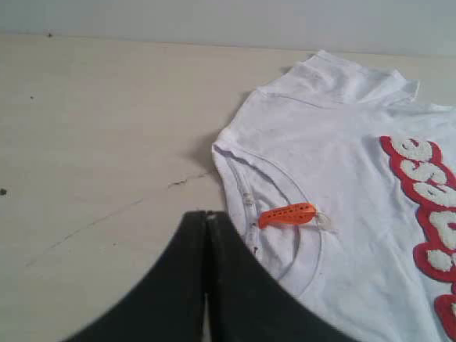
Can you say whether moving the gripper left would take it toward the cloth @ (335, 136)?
No
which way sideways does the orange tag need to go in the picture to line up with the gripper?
Left
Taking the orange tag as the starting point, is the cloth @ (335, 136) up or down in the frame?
Up
